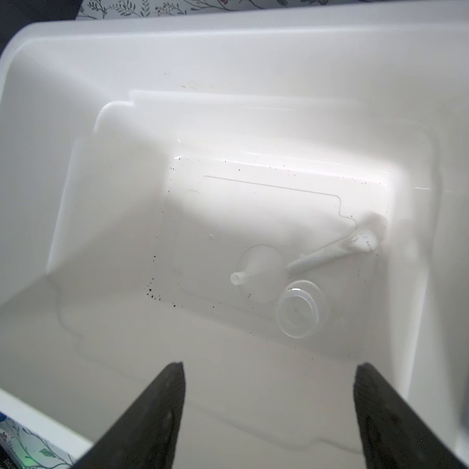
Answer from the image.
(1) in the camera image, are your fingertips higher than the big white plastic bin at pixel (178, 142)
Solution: no
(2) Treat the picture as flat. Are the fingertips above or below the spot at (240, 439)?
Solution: above
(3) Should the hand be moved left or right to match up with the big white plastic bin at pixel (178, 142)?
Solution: left
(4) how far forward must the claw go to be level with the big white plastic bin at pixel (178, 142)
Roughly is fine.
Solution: 0.28 m
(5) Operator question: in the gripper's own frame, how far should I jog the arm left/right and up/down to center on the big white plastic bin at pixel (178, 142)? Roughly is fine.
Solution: left: 0.11 m, up: 0.03 m
